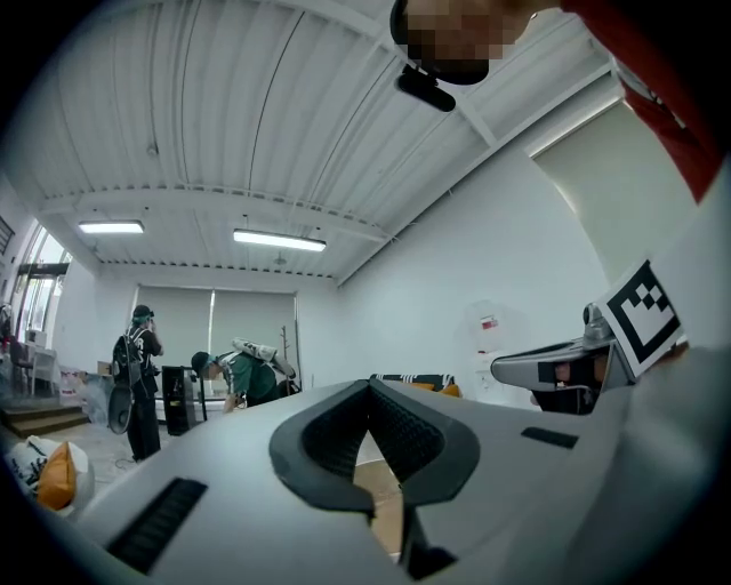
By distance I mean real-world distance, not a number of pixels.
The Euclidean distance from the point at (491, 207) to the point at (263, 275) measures 4.08 metres.
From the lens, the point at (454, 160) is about 1.61 metres away.
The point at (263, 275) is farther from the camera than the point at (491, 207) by 1.97 metres.
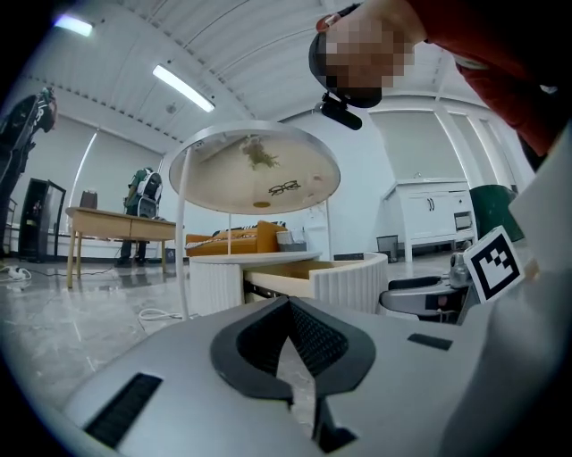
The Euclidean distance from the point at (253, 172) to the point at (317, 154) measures 0.19 metres.
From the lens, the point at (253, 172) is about 0.38 metres away.
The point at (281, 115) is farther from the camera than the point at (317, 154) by 1.89 metres.
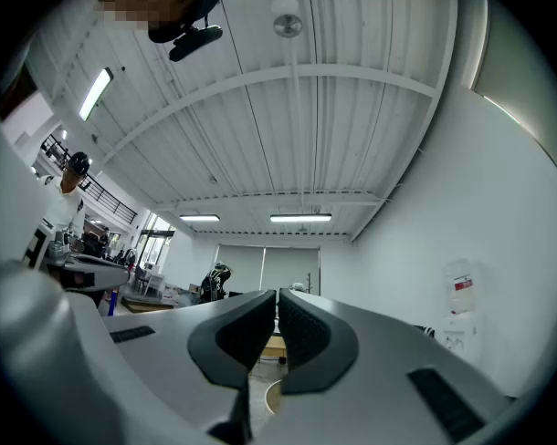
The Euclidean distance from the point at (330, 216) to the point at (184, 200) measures 3.42 metres.
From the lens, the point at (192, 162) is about 2.08 metres away.
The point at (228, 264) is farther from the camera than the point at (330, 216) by 2.04 metres.
